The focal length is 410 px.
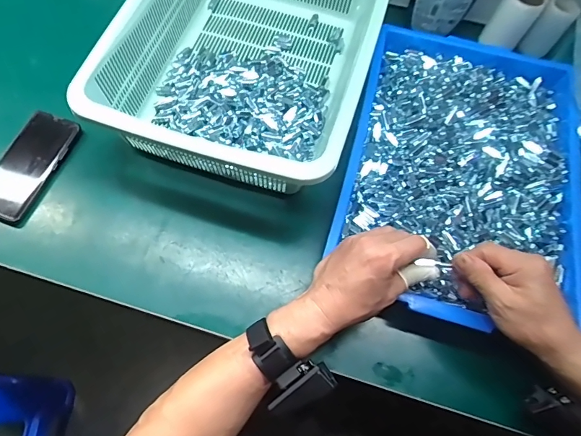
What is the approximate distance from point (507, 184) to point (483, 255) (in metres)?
0.182

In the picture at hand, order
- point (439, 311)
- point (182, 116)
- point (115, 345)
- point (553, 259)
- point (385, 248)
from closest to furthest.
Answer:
point (385, 248)
point (439, 311)
point (553, 259)
point (182, 116)
point (115, 345)

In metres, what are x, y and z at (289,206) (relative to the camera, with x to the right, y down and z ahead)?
(-0.002, -0.015, 0.542)

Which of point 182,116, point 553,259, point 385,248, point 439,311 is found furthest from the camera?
point 182,116

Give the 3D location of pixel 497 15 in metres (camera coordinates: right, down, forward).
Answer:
(0.324, -0.320, 0.679)

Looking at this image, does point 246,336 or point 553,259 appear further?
point 553,259

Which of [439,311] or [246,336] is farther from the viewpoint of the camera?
[439,311]

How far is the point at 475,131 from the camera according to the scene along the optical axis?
56.9cm

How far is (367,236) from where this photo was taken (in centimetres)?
42.4

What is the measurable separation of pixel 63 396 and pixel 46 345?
15.0 cm

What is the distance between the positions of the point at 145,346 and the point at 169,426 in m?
0.757

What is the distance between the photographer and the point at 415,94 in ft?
1.881

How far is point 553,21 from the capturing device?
651mm

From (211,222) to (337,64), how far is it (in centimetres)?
32.2

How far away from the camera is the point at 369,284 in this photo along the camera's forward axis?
40.5cm

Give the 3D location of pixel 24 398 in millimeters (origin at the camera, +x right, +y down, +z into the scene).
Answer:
(-665, 452, 970)

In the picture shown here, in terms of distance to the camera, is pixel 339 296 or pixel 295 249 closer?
pixel 339 296

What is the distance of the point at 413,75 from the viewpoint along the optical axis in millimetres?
604

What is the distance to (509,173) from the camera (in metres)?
0.560

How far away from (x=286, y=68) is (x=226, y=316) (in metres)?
0.377

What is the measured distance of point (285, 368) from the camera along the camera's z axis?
0.403m

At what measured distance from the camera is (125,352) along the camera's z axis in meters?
1.057

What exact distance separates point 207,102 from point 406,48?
32.8cm
